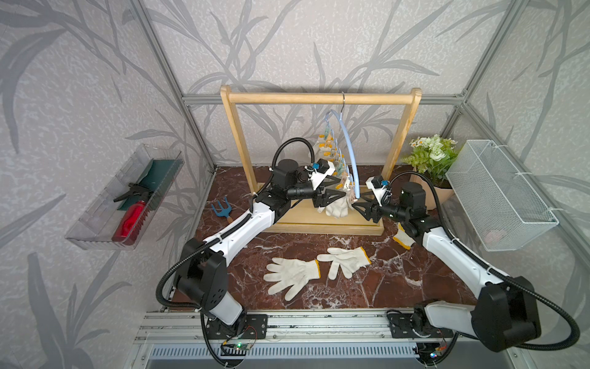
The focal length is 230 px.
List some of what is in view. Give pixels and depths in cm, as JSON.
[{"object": "green trowel in tray", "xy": [158, 174], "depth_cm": 77.1}, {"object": "aluminium front rail", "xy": [318, 327], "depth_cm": 76.4}, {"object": "white glove", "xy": [295, 275], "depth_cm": 85.5}, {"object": "white wire basket", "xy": [501, 206], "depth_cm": 64.8}, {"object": "red spray bottle", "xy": [129, 224], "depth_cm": 60.1}]
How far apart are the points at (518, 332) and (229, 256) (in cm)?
56.6
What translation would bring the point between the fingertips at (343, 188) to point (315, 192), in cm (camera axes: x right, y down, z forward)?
-8.9, 1.3, -5.6
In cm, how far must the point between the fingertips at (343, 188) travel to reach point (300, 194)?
14.5
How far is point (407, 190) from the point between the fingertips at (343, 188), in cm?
19.1
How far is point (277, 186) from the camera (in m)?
0.631
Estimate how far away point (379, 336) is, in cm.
74.3
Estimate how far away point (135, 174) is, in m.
0.736
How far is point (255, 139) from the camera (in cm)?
114.4
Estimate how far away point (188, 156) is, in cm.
105.4
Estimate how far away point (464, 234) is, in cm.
99.5
